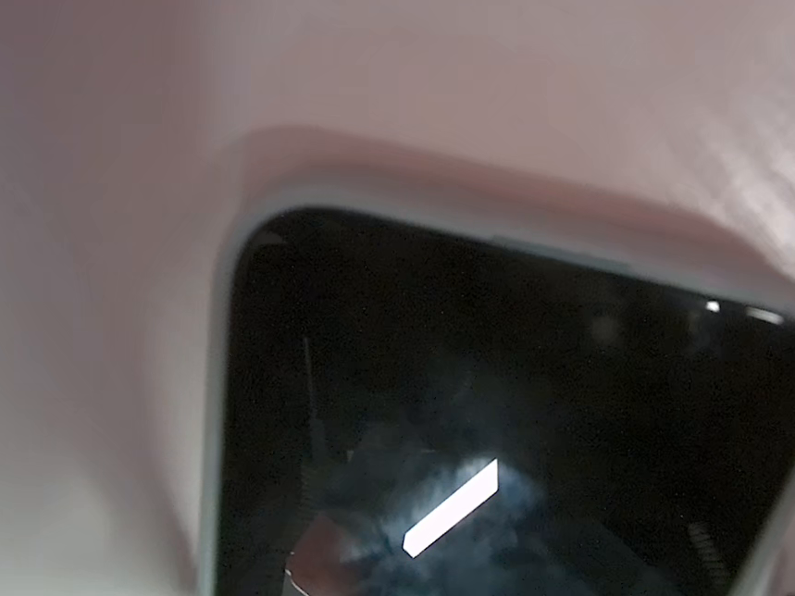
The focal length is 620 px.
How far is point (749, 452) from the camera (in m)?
0.08
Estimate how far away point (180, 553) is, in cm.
9.9
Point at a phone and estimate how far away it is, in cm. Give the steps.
Location: (521, 407)
Edges: (203, 510), (775, 551)
Apparent size = sqrt((775 - 203)^2 + (551 - 510)^2) = 573 px
Physical size: about 8.2 cm
Depth = focal length * physical size / apparent size = 620 * 8.2 / 573 = 8.9 cm
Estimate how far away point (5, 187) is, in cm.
7.8
